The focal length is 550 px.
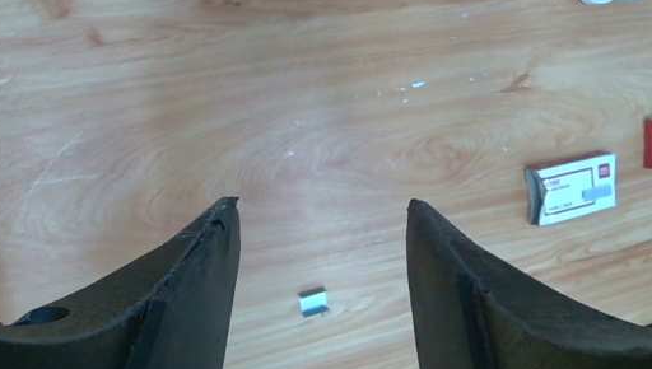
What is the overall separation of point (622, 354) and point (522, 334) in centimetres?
2.2

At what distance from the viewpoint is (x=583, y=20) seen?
14.57 inches

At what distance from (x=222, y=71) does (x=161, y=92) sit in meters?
0.034

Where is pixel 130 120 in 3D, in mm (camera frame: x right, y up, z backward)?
(-103, 34, -287)

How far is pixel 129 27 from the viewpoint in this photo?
0.915 ft

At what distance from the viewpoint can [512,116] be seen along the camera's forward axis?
36.4 cm

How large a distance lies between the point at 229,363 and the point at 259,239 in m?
0.075

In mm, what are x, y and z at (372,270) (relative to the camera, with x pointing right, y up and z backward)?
(29, -53, -349)

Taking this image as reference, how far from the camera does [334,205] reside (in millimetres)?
334

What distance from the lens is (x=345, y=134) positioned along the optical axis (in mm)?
328

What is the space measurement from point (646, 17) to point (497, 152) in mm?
156

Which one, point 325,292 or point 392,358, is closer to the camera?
point 325,292

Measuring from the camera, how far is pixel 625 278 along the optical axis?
422 mm

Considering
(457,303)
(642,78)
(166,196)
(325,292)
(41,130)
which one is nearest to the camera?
(457,303)

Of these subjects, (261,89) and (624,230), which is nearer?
(261,89)

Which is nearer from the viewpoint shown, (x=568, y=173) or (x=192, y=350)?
(x=192, y=350)

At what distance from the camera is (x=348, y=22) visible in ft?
1.038

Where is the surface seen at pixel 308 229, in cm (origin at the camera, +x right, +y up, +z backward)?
(-1.0, -2.6, -33.1)

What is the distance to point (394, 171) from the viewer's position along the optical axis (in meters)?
0.343

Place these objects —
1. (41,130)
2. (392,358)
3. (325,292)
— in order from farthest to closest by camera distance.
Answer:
(392,358)
(325,292)
(41,130)

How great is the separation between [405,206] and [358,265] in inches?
1.85

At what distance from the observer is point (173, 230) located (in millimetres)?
305

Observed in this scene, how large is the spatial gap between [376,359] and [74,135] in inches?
8.91
